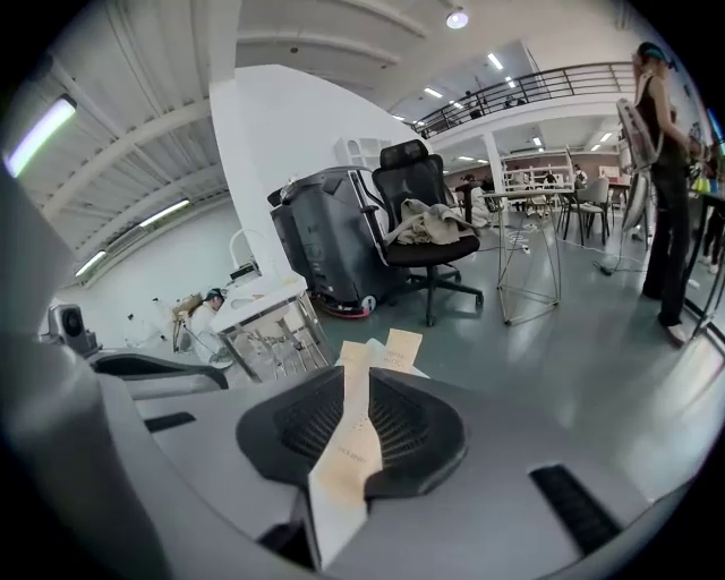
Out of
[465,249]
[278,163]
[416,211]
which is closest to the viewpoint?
[465,249]

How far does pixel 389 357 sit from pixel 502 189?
18.751 ft

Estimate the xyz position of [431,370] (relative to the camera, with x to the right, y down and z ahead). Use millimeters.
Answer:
(326, 395, 703)

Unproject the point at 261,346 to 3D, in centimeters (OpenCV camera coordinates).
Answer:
(-106.5, 66.3, 164.4)

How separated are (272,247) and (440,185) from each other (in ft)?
4.446

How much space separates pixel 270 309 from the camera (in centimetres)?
74.0

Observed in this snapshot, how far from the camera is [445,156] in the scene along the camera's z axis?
190.66 inches

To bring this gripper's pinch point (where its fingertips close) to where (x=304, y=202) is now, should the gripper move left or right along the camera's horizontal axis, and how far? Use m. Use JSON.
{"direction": "left", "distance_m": 0.377}

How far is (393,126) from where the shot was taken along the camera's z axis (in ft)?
8.512

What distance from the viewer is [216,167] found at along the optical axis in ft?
7.354

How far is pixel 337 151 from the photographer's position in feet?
7.154

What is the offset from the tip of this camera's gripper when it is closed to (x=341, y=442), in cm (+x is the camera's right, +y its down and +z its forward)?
(-1.4, 12.6, 4.7)

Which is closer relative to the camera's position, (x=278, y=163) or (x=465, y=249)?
(x=465, y=249)

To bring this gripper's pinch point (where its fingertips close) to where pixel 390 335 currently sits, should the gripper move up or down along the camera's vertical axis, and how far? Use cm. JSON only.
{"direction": "down", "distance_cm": 2.5}

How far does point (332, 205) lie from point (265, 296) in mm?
685

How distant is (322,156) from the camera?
208.9cm

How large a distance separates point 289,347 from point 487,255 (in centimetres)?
232.9

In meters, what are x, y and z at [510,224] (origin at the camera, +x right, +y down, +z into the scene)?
(2.732, -1.089, 2.424)

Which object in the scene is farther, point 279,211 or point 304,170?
point 304,170

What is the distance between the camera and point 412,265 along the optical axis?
89.7 centimetres

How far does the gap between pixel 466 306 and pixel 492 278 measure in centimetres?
48.0

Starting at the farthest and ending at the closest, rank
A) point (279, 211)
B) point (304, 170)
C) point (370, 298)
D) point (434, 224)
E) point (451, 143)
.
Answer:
point (451, 143)
point (304, 170)
point (279, 211)
point (370, 298)
point (434, 224)

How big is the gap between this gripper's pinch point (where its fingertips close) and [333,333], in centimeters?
110.5

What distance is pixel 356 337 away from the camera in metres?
1.066

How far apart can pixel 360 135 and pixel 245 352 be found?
358.9 centimetres

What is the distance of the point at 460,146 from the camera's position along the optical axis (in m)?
3.991

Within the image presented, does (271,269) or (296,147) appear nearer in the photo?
(271,269)
